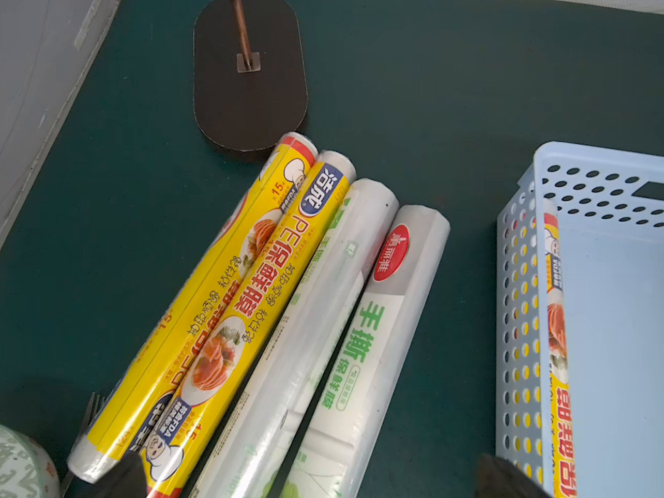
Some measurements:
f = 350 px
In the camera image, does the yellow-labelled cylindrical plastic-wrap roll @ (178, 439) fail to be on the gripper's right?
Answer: yes
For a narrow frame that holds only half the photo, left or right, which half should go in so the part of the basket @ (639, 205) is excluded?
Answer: left
